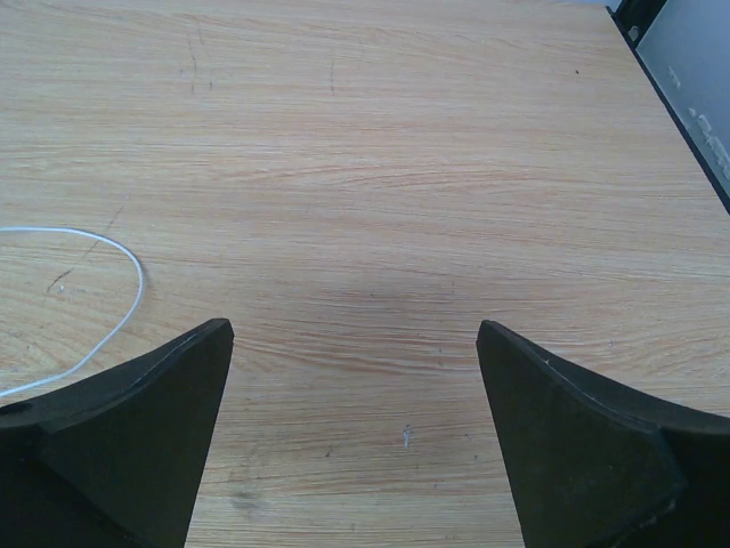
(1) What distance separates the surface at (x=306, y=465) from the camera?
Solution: I'd say 19.4 cm.
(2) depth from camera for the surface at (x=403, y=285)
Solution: I'd estimate 24.7 cm.
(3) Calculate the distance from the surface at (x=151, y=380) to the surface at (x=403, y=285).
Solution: That's roughly 16.9 cm.
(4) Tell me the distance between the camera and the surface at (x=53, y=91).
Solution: Roughly 30.3 cm.
